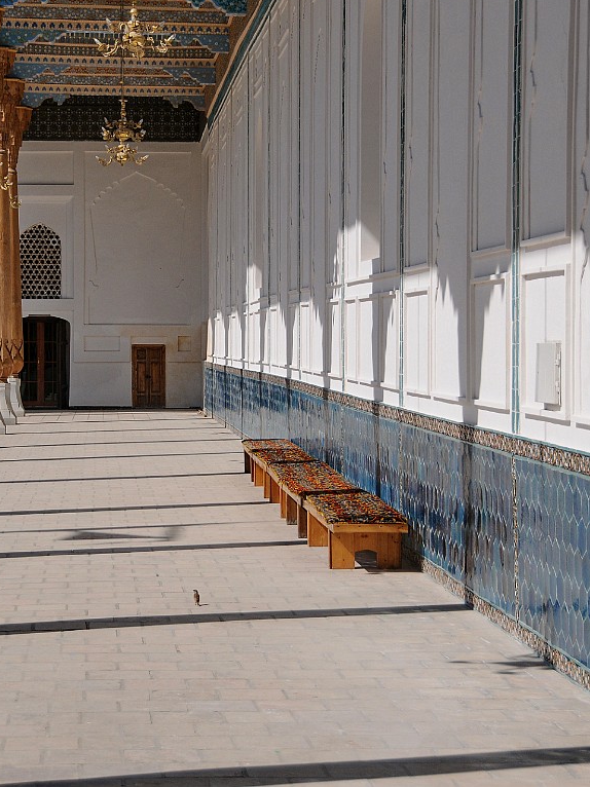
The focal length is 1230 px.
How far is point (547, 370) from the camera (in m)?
5.305
